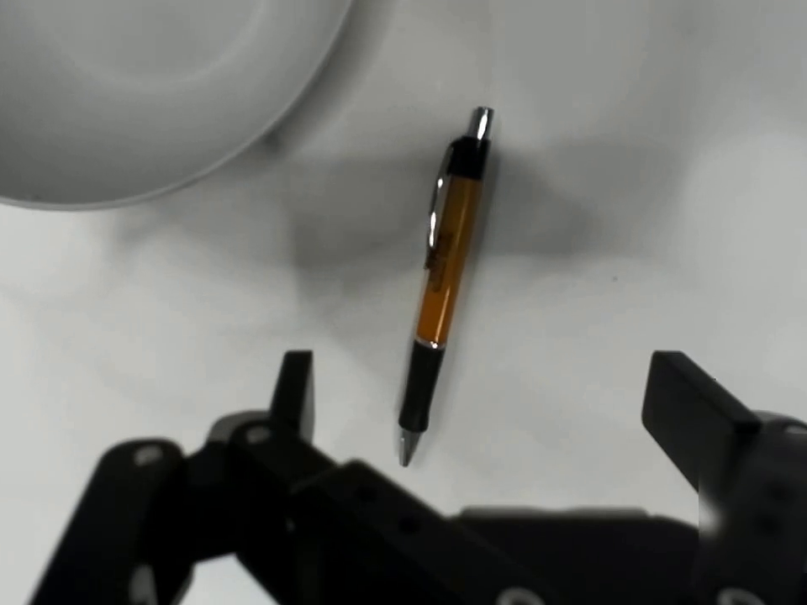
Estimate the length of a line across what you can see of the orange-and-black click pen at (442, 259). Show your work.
True size ≈ 13.9 cm
Endpoints: (400, 461), (474, 111)
Size in the image = √((474 - 400)² + (461 - 111)²) = 358 px
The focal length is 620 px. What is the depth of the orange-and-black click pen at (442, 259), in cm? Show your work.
Depth = focal length × true size / size in the image = 620 × 13.9 / 358 = 24.1 cm
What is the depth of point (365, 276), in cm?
23.8
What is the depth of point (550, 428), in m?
0.247
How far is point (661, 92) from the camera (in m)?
0.215
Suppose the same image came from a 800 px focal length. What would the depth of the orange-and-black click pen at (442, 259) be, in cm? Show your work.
Depth = focal length × true size / size in the image = 800 × 13.9 / 358 = 31.1 cm
